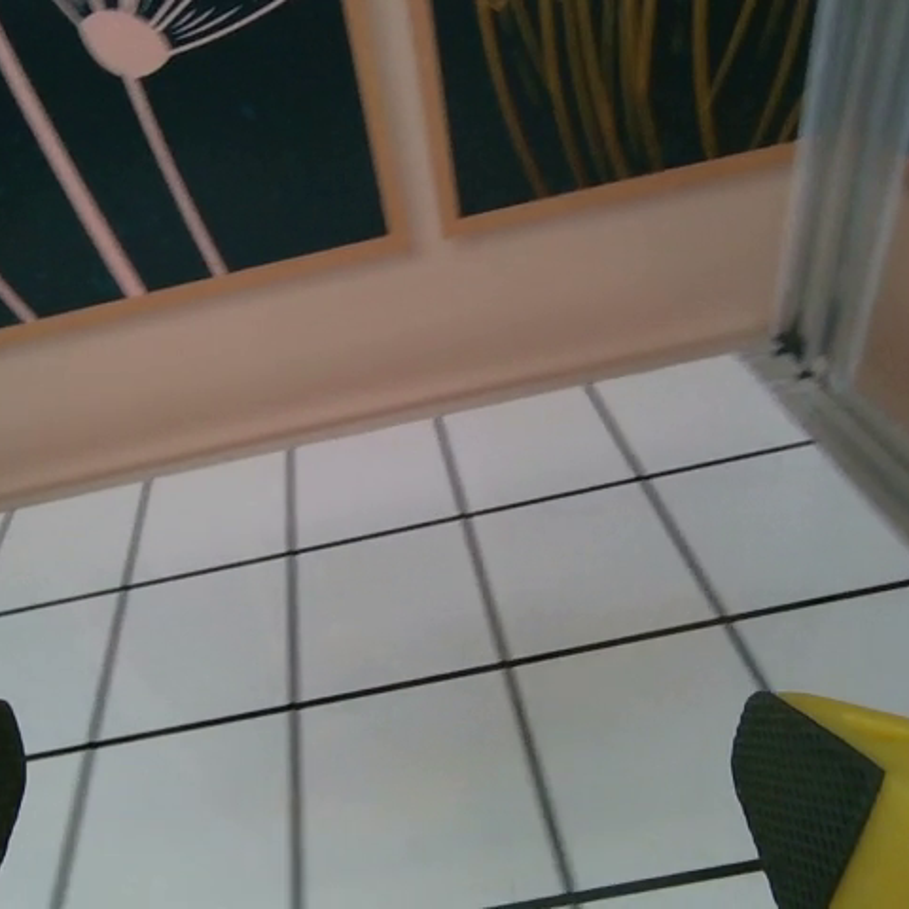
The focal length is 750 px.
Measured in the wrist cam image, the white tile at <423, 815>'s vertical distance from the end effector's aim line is 19 centimeters down.
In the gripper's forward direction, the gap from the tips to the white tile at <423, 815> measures 14 centimeters.
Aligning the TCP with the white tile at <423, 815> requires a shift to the right.
